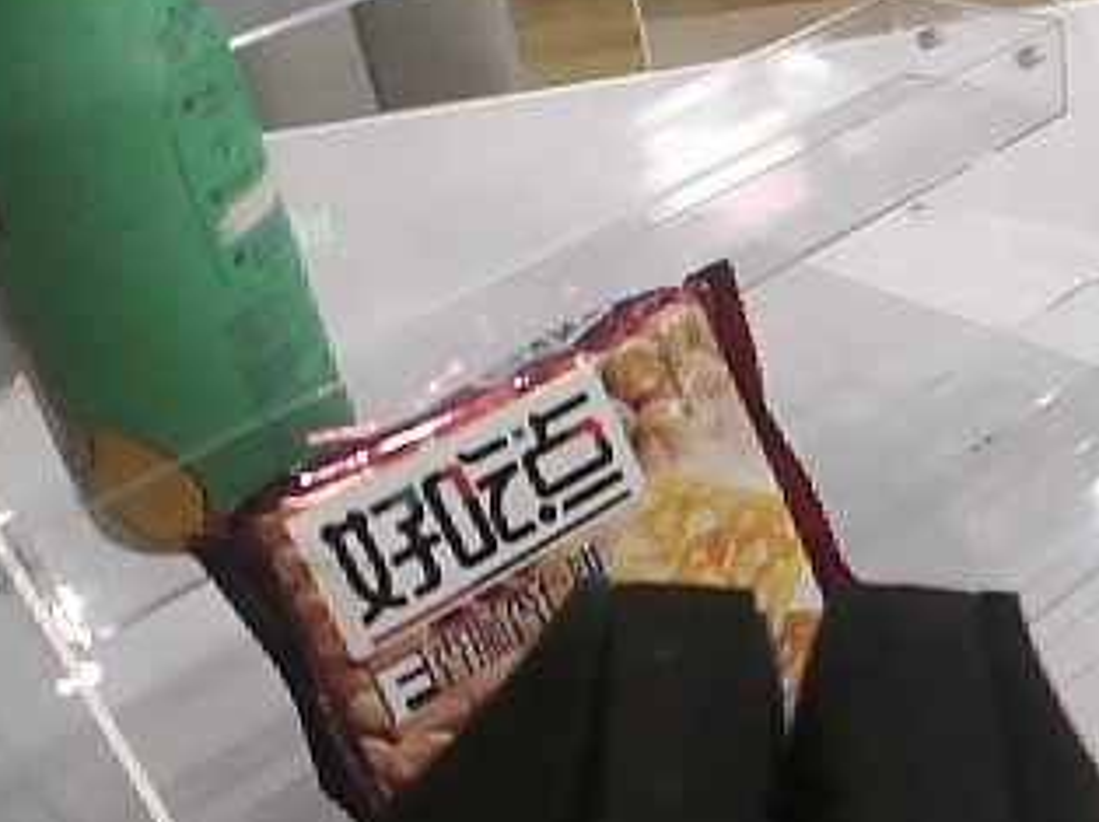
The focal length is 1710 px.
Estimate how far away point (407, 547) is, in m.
0.372
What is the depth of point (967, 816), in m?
0.088
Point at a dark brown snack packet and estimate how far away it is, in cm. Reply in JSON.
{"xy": [393, 571], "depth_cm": 37.1}
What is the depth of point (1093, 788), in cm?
9.3
